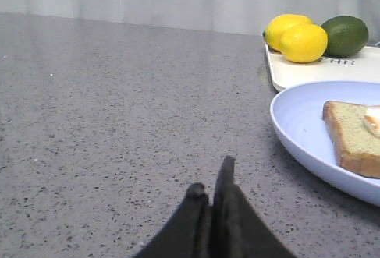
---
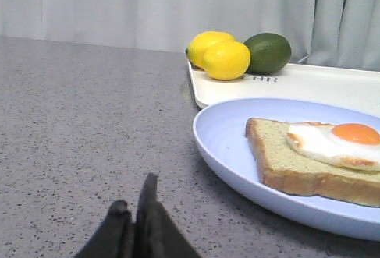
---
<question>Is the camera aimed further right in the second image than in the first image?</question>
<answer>yes</answer>
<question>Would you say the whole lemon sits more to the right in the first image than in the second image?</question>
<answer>yes</answer>
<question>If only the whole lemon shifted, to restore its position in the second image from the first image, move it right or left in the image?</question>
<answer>left</answer>
